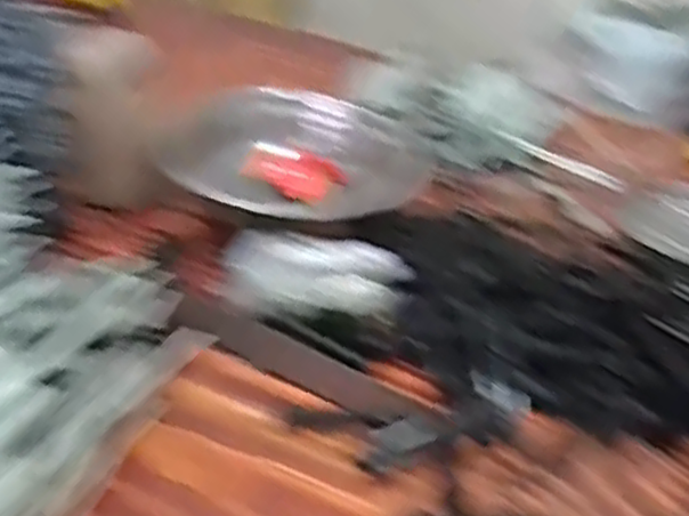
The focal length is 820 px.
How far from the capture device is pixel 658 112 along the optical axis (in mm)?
1402

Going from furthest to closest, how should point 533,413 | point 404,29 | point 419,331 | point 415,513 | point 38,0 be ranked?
point 404,29, point 38,0, point 419,331, point 533,413, point 415,513

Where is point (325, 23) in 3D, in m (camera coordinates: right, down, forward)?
(-0.045, -0.568, 2.030)

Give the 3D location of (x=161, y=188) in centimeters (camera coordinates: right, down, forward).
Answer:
(-17.6, -6.6, 80.0)

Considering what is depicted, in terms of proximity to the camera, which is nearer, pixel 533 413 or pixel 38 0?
pixel 533 413

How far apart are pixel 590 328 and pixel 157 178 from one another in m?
0.427

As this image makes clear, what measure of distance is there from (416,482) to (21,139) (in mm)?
385

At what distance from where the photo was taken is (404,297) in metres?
0.629

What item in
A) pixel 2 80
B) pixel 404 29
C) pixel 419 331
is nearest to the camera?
pixel 419 331

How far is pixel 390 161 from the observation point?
0.718m

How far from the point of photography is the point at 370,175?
0.716 m

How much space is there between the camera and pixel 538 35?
202.6 cm

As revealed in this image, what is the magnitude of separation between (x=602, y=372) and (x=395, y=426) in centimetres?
15.2

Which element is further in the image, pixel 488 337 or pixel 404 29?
pixel 404 29

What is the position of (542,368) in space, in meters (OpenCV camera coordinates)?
(0.138, 0.077, 0.570)

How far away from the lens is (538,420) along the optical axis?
542mm

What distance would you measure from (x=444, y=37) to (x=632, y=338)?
1520mm

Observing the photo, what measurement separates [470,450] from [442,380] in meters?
0.061

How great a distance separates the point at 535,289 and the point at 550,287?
0.014m

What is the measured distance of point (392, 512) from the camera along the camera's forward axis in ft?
1.608

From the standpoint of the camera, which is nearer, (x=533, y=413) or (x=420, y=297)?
(x=533, y=413)

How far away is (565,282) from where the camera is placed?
0.655 meters

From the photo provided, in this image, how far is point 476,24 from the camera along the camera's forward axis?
6.582ft
